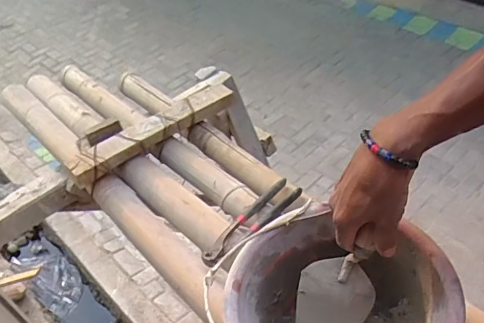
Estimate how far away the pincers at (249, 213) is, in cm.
77.7
